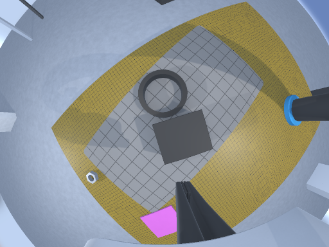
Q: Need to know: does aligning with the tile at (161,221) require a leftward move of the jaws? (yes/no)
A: yes
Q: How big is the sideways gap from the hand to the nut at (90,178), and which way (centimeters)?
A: 19.2 centimeters left
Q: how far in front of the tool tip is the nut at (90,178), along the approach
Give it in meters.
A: 0.152 meters
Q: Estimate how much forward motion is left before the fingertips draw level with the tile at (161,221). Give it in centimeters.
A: 14.5 centimeters
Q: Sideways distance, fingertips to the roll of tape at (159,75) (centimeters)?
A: 2.4 centimeters left
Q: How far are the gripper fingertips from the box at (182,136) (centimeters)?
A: 9.2 centimeters
